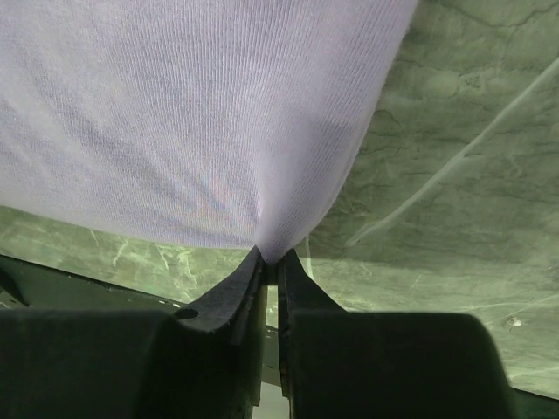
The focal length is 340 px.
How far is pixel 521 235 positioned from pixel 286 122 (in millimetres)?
84

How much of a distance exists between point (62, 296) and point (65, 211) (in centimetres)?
15.6

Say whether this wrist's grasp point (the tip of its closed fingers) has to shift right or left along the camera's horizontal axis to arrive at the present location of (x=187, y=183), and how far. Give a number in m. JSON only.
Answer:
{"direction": "left", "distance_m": 0.031}

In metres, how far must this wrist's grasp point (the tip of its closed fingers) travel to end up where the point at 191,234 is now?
0.037

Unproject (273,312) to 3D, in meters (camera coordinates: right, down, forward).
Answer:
(-0.003, 0.023, 0.075)

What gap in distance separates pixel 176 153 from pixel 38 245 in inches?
6.61

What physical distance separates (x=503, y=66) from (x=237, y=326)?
0.260 feet

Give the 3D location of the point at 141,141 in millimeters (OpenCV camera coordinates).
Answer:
(-49, -23, 116)

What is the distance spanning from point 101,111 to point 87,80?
0.010 m

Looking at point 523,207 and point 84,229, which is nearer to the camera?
point 523,207

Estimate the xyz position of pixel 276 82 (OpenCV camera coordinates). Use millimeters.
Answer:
(-3, -33, 89)

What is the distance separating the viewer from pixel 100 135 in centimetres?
11.8

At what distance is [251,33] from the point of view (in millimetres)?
81

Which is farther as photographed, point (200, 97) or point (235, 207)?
point (235, 207)

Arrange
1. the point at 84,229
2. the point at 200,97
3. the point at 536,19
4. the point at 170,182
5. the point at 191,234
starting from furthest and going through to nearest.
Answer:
1. the point at 84,229
2. the point at 191,234
3. the point at 170,182
4. the point at 200,97
5. the point at 536,19

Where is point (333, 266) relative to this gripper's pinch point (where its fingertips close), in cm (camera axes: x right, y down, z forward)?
(2.6, 0.7, 0.2)

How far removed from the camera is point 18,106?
0.385ft

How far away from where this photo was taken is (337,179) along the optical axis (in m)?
0.107

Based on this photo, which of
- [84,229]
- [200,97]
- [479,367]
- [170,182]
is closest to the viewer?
[479,367]

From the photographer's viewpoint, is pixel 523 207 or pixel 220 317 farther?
pixel 523 207

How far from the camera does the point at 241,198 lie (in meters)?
0.127

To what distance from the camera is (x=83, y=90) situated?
10.5 cm

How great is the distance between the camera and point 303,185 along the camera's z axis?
0.108 m

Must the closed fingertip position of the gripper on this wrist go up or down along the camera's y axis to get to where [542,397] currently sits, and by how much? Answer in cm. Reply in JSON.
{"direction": "down", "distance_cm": 9.1}

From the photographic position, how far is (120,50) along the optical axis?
0.092 metres

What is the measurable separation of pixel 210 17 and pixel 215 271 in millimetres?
132

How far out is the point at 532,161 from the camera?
91 millimetres
